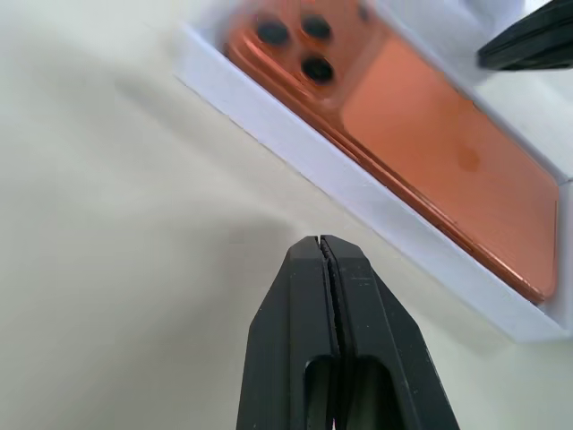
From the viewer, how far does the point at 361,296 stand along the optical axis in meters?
0.066

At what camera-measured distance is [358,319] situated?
6.2 centimetres

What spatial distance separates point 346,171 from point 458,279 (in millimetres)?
55

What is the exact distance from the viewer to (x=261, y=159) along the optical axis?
0.377ft

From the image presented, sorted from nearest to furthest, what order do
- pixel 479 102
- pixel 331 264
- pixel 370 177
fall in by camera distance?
1. pixel 331 264
2. pixel 370 177
3. pixel 479 102

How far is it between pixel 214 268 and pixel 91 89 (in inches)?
2.47

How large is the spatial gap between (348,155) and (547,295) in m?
0.086

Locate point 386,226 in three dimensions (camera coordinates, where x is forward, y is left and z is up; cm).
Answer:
(11.7, -3.3, -0.3)

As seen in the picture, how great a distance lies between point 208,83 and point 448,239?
0.088 metres

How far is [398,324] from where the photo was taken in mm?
63

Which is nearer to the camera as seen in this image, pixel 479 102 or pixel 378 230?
pixel 378 230

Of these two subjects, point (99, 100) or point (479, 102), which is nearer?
point (99, 100)

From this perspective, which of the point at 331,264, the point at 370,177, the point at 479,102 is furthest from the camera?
the point at 479,102

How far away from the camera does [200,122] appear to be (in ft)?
0.360

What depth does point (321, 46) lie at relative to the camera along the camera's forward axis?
11.2 centimetres

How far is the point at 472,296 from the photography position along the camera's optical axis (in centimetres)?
12.3

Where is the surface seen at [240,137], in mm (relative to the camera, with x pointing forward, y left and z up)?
(114, 15, 26)

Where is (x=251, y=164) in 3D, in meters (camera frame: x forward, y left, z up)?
(0.113, 0.011, 0.017)

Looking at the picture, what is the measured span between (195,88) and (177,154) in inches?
0.87

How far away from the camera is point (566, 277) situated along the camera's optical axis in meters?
0.127

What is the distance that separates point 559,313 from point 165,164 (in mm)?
139

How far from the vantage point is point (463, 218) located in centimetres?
11.6

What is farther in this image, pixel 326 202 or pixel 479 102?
pixel 479 102
